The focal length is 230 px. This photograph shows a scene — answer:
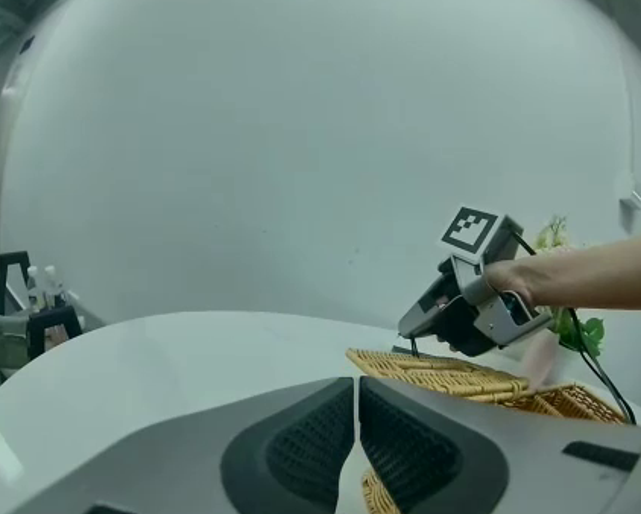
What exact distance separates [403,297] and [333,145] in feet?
1.234

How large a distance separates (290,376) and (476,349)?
0.239 m

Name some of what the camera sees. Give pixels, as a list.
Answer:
- slanted wicker sheet (442, 370)

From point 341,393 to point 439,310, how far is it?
0.197m

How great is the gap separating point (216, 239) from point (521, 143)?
31.11 inches

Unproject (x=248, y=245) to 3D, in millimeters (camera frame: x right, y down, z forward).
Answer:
(-169, -27, 536)

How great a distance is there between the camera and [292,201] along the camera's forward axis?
50.9 cm

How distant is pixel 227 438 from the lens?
0.177ft

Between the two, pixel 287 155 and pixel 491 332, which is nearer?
pixel 491 332

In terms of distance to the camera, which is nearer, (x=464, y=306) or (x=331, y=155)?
(x=464, y=306)

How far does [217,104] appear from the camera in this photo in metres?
0.515

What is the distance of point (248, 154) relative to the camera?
1.688 ft

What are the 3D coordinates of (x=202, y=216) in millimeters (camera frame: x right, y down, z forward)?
(-292, -100, 548)

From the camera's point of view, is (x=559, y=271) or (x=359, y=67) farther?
(x=359, y=67)

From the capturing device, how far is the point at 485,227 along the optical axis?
0.676 ft

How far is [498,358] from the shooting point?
0.434m

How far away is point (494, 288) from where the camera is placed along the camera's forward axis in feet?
0.631

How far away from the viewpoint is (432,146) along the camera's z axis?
448 mm
